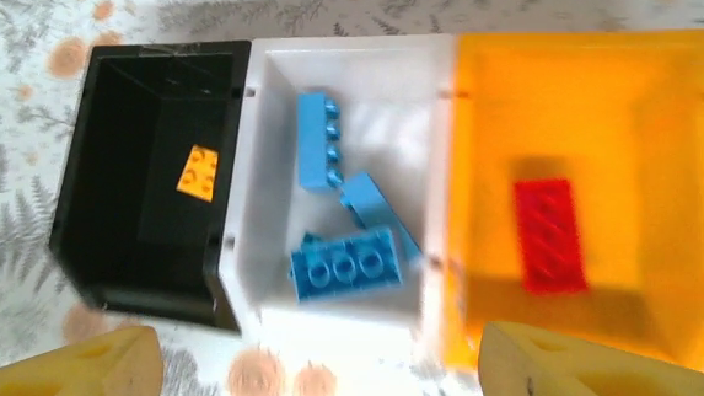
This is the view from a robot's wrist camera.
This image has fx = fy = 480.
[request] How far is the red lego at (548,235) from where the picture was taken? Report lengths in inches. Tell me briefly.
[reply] The red lego at (548,235) lies at roughly 10.9 in from the camera.
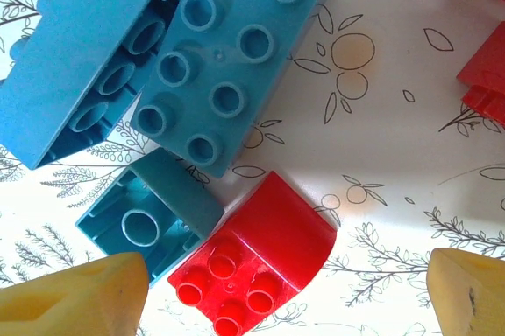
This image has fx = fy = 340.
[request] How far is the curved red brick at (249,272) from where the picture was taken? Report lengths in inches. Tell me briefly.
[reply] The curved red brick at (249,272) lies at roughly 4.2 in from the camera.
